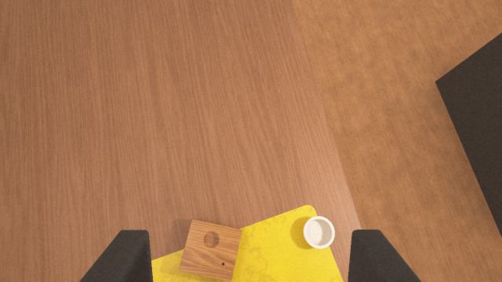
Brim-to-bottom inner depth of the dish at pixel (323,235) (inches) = 0.7 inches
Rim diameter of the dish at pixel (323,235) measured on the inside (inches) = 1.7 inches
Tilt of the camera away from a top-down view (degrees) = 16°
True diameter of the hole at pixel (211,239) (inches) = 1.0 inches
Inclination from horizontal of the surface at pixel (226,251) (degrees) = 0°
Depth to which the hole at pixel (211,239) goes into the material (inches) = 0.4 inches
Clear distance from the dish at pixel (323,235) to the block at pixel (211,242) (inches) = 4.1 inches
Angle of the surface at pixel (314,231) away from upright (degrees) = 90°
